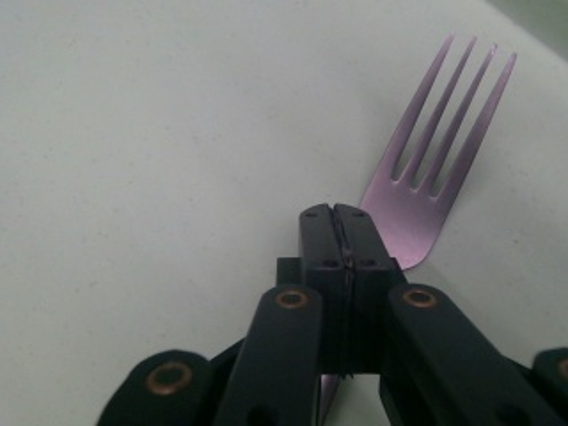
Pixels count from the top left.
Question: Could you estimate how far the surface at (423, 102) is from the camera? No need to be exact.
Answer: 0.12 m.

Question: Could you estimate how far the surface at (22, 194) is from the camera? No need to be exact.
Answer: 0.13 m.

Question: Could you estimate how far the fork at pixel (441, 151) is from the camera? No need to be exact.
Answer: 0.11 m.

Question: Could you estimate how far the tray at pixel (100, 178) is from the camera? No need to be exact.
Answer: 0.13 m.

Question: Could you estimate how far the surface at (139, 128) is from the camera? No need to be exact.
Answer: 0.13 m.

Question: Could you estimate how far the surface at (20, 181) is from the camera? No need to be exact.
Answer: 0.13 m.

